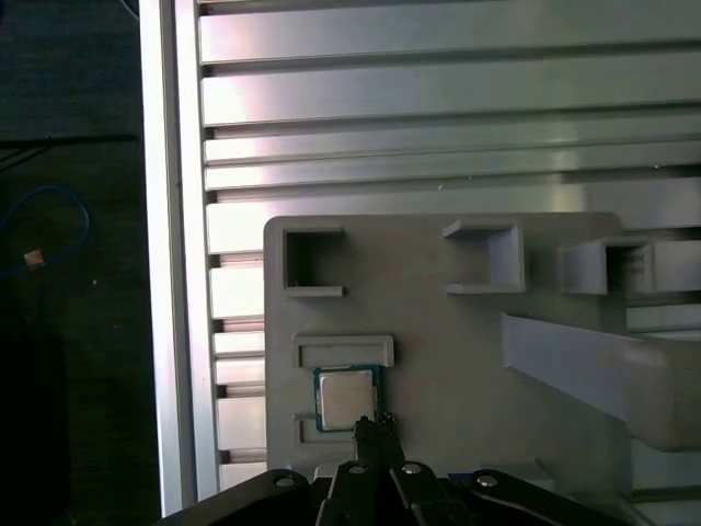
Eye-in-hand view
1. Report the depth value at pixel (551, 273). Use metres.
0.260 metres
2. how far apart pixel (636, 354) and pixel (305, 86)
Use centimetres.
22.9 centimetres
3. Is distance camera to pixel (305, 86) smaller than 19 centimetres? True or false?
false
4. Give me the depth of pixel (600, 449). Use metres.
0.258 metres
